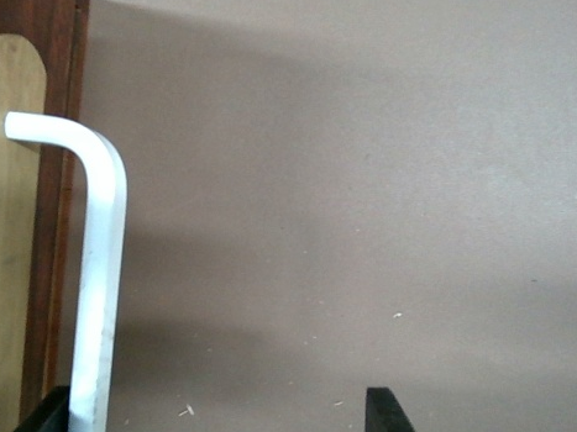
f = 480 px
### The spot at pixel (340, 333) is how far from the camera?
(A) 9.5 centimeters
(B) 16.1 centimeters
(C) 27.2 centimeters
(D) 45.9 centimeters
(C)

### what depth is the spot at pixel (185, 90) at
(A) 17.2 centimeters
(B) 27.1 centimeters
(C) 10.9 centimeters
(B)

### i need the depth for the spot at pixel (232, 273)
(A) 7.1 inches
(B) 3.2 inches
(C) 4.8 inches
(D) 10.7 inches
(D)

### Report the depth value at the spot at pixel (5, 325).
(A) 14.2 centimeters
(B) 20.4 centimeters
(A)

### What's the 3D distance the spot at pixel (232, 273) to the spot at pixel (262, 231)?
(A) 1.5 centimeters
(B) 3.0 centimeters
(B)

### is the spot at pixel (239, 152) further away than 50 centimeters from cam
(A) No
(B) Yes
(A)

